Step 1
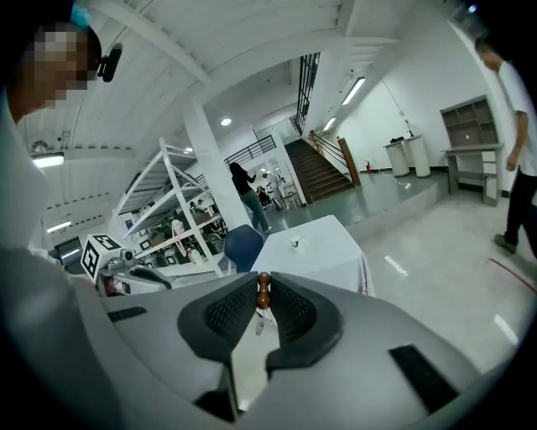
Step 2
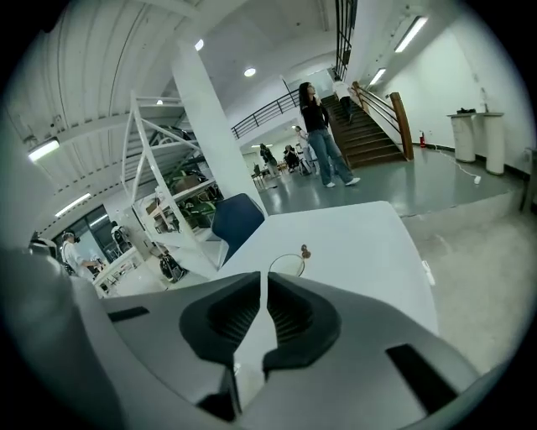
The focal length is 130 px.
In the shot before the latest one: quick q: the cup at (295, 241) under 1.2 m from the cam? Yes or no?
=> Yes
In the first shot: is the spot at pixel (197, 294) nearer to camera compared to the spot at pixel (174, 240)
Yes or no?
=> Yes
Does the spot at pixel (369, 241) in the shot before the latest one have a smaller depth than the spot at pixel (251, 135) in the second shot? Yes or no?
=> Yes
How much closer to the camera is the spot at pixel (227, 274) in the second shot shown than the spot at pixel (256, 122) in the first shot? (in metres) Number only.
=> 5.96
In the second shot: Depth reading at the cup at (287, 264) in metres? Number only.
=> 0.27
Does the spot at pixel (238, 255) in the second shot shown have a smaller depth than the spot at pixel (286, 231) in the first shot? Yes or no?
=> Yes
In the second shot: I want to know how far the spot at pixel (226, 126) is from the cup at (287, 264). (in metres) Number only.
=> 1.28
